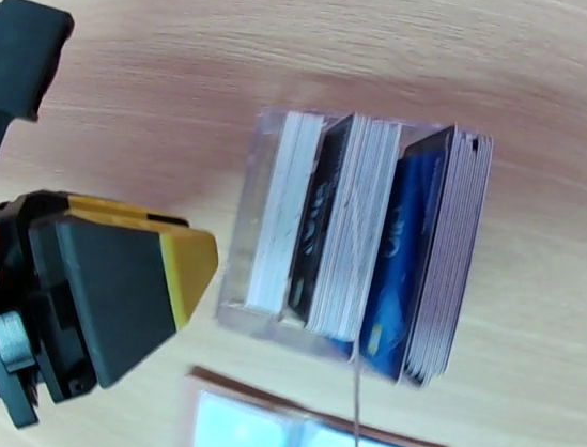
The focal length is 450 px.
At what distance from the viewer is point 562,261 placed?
203 millimetres

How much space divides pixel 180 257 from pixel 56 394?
0.069 m

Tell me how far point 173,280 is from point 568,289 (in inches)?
7.50

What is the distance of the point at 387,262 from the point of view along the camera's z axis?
17.2 cm

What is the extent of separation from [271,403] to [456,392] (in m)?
0.102

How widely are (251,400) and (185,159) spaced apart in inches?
5.79

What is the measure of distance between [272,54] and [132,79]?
4.11 inches

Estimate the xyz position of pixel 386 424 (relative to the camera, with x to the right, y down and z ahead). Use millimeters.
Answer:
(48, 107, 220)

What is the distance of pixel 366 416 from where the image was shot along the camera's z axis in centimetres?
22.4

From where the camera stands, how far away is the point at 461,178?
0.147m

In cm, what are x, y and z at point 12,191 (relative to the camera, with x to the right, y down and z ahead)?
(-23.9, -3.2, 31.8)

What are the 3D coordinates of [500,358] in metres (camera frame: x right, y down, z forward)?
(0.106, 0.069, 0.207)

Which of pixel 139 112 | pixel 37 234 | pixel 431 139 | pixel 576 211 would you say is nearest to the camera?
pixel 37 234

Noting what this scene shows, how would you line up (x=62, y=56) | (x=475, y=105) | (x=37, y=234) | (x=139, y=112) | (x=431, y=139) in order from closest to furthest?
1. (x=37, y=234)
2. (x=431, y=139)
3. (x=475, y=105)
4. (x=139, y=112)
5. (x=62, y=56)

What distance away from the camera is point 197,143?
0.875 ft

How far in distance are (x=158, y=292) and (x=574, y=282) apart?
0.653ft

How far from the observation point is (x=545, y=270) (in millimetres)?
205

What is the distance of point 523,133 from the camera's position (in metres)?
0.215

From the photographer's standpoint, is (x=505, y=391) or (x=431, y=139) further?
(x=505, y=391)

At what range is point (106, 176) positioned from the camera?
0.286 metres

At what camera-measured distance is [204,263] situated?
0.171 metres

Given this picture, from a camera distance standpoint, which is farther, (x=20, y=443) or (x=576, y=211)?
(x=20, y=443)

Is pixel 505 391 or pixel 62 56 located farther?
pixel 62 56
